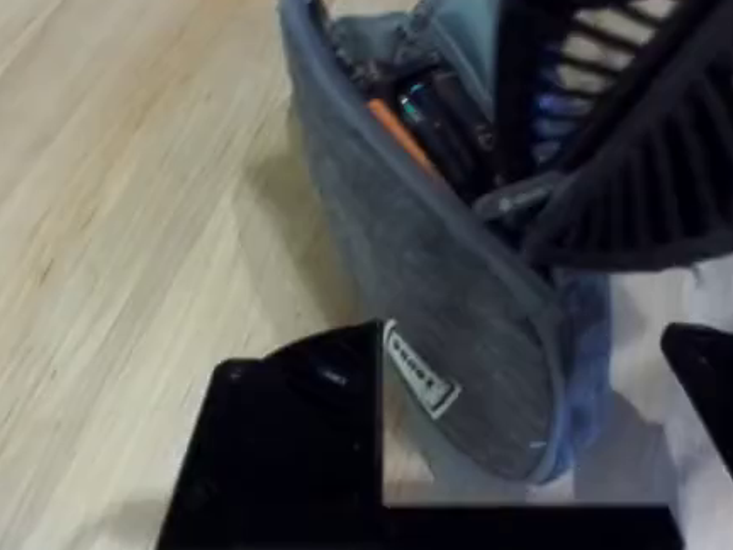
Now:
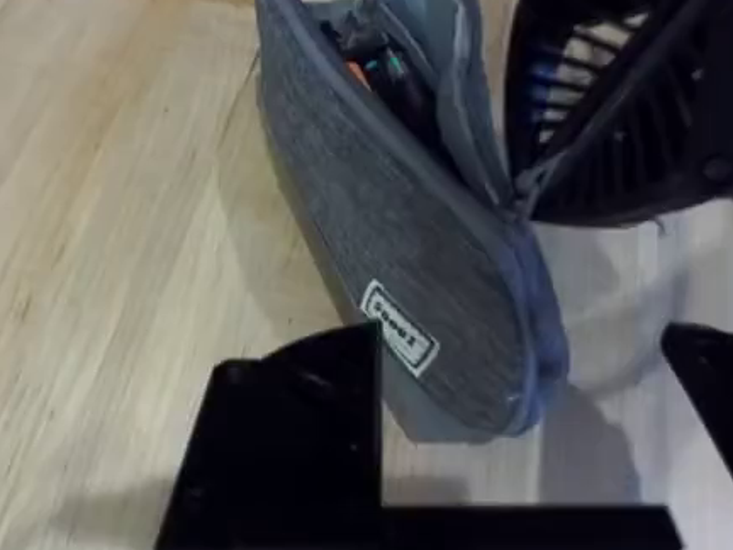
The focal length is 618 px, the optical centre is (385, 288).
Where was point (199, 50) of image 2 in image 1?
[250, 41]
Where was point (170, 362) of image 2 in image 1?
[174, 338]
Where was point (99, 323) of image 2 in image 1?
[113, 292]
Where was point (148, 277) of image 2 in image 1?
[166, 253]
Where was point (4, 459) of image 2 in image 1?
[3, 409]
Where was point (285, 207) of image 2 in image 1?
[310, 201]
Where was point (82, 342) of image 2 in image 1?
[94, 307]
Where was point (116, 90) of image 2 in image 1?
[165, 72]
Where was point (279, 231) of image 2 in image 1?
[300, 224]
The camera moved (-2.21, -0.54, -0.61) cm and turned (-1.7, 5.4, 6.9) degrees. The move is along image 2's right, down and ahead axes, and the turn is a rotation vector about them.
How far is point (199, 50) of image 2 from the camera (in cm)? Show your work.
Same point in image 1: (250, 41)
Lens distortion: small
With the camera's turn undone = (250, 41) rotated by (1.7, -5.4, -6.9) degrees = (154, 35)
Shift in x = 154 - 199 = -45 px
Pixels from centre = 154 - 385 = -231 px
Depth = (focal length × move right - pixels from centre × move ahead) / shift = (618 × (-2.21) - (-231) × (-0.61)) / (-45) = (-1365.78 - 140.91) / (-45) = -1506.69 / (-45) = 33.5 cm
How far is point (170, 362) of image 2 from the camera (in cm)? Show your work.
Same point in image 1: (174, 338)
Lens distortion: small
With the camera's turn undone = (174, 338) rotated by (1.7, -5.4, -6.9) degrees = (114, 351)
Shift in x = 114 - 170 = -56 px
Pixels from centre = 114 - 385 = -271 px
Depth = (focal length × move right - pixels from centre × move ahead) / shift = (618 × (-2.21) - (-271) × (-0.61)) / (-56) = (-1365.78 - 165.31) / (-56) = -1531.09 / (-56) = 27.3 cm
